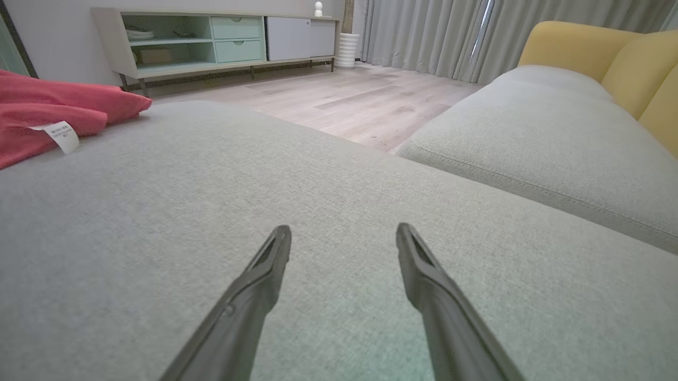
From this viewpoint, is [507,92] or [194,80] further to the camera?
[194,80]

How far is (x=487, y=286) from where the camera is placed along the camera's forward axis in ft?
0.55

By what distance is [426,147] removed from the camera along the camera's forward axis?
48.5cm

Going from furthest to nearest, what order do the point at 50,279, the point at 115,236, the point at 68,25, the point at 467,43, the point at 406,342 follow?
the point at 467,43
the point at 68,25
the point at 115,236
the point at 50,279
the point at 406,342

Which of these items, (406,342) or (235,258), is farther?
(235,258)

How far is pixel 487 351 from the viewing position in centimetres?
5.6

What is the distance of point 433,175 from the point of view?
312 millimetres

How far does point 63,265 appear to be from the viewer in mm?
165

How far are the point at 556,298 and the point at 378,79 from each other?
116.06 inches

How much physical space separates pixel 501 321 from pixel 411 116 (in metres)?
1.81

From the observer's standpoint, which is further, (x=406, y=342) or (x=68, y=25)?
(x=68, y=25)

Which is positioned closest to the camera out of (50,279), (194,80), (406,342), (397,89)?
(406,342)

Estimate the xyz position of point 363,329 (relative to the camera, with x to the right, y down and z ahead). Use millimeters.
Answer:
(13, 63, 139)

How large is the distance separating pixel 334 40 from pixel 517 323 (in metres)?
3.17

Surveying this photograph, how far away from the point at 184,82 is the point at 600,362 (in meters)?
2.62

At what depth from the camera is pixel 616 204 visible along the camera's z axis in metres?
0.36

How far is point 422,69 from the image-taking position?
330.8 cm

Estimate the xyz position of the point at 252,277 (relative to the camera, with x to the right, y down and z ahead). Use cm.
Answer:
(-2.7, 2.0, 8.1)

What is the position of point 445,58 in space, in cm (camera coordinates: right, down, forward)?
(128.1, -184.5, 310.1)

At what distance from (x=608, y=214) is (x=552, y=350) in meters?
0.35

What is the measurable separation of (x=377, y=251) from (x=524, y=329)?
96 mm

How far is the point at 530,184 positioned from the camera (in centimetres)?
40.2

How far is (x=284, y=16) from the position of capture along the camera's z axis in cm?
210.5
